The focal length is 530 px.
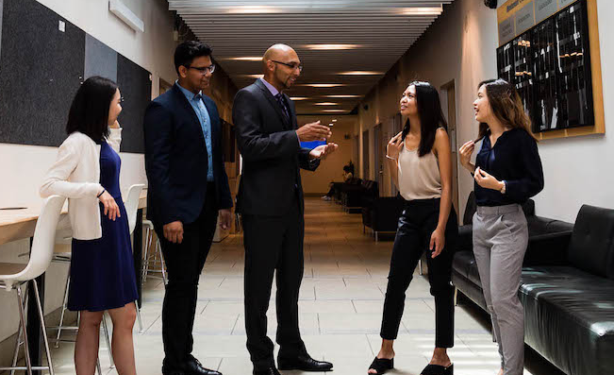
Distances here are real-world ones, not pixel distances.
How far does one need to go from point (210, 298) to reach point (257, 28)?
179 inches

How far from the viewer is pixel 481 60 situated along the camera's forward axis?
633cm

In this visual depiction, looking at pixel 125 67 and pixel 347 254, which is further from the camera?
pixel 347 254

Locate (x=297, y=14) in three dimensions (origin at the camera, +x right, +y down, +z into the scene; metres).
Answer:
(-0.13, -2.33, 7.26)

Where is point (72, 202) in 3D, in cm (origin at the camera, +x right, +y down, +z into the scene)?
(-97, 6, 218)

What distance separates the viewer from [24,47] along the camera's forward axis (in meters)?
3.64

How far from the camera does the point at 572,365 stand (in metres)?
2.32

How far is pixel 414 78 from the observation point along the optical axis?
10175mm

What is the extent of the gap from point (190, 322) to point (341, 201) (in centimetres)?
1599

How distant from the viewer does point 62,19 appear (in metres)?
4.23

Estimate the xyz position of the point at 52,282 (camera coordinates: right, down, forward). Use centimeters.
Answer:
(-189, 71, 389)

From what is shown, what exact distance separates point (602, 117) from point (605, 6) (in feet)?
2.45

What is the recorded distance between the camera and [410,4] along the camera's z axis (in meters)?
6.94

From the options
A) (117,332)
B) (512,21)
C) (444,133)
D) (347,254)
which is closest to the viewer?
(117,332)

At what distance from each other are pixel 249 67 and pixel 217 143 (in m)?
8.59

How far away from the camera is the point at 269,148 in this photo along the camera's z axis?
2.48 meters

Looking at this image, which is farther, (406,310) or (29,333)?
(406,310)

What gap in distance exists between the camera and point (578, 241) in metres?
3.59

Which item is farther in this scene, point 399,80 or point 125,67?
point 399,80

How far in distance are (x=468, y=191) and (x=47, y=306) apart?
506 cm

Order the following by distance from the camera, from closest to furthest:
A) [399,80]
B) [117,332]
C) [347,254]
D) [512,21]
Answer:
[117,332], [512,21], [347,254], [399,80]

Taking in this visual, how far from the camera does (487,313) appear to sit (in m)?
4.28

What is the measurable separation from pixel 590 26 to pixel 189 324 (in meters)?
3.35
